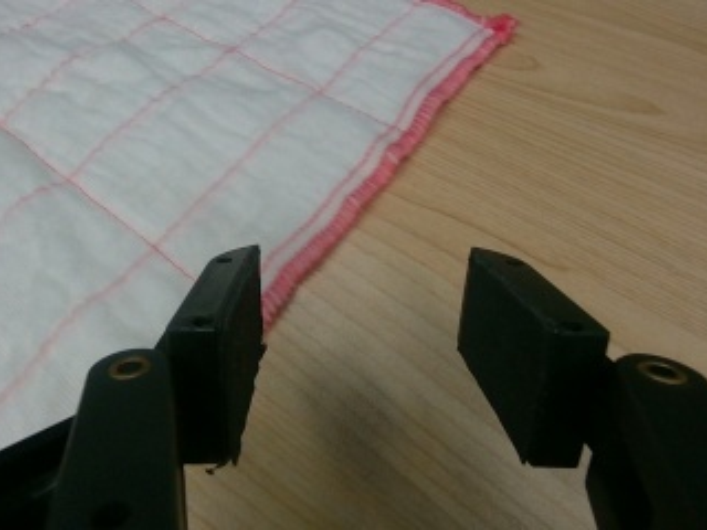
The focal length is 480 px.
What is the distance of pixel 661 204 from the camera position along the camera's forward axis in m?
0.17

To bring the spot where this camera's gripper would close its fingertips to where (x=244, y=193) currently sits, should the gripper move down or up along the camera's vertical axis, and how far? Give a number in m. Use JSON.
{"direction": "up", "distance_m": 0.031}

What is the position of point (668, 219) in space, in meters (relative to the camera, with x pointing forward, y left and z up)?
(0.169, -0.105, 0.015)

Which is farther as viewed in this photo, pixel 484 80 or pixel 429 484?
pixel 484 80

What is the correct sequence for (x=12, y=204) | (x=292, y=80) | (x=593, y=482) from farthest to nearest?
1. (x=292, y=80)
2. (x=12, y=204)
3. (x=593, y=482)

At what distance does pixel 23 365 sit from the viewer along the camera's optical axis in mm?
125

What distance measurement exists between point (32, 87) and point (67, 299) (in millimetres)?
112

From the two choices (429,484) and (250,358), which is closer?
(250,358)

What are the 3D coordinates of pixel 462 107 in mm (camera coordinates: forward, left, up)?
(196, -43, 63)

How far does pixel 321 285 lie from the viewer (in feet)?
0.48

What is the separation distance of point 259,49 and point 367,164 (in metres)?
0.08

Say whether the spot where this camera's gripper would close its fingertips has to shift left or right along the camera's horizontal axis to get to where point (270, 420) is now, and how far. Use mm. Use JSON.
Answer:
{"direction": "left", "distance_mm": 21}

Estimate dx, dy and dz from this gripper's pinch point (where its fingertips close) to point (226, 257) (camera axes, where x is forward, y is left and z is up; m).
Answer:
(-0.019, 0.025, 0.008)

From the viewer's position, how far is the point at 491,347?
88 millimetres

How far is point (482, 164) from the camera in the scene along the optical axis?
0.18 meters

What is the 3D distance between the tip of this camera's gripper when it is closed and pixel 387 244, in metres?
0.05

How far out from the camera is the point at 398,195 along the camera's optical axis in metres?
0.17

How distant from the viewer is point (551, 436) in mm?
75

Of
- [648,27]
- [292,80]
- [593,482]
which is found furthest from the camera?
[648,27]

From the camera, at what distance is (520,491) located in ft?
0.39

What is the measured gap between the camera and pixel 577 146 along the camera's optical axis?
0.612 feet

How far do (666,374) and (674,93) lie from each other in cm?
18.3

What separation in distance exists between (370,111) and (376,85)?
1.7 cm

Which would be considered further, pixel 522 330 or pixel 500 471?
pixel 500 471

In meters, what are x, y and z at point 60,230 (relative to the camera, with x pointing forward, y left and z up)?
(0.151, 0.097, 0.011)

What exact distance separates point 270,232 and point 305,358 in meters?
0.04
